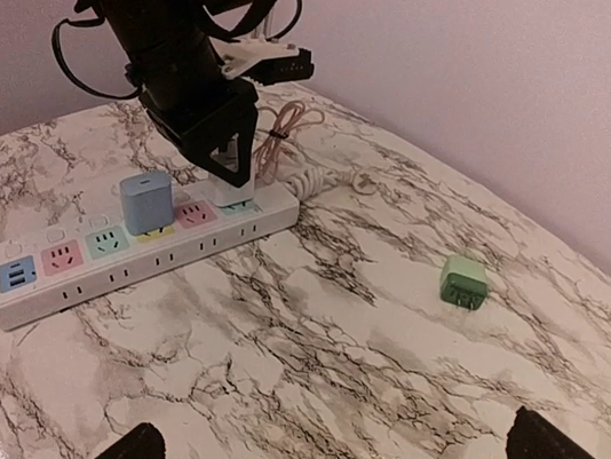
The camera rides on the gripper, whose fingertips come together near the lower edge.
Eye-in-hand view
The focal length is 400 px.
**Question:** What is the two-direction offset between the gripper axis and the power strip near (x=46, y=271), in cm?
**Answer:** It's 22.3 centimetres left and 4.1 centimetres down.

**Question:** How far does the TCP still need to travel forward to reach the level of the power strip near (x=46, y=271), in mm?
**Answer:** Around 163 millimetres to go.

